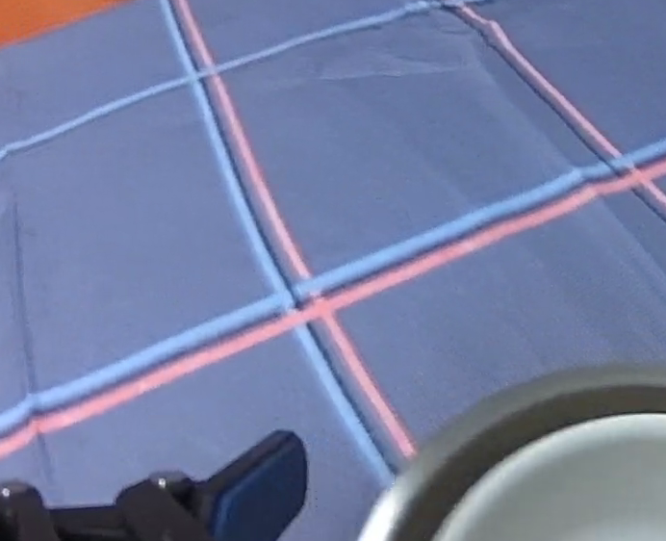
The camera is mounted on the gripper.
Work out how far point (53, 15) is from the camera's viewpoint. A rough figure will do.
74 centimetres
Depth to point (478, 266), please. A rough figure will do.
26 centimetres
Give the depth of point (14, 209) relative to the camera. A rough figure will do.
31 centimetres
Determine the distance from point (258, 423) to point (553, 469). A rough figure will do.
10 centimetres
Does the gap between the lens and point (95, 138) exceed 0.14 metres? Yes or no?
Yes
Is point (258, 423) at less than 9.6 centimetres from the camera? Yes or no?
No
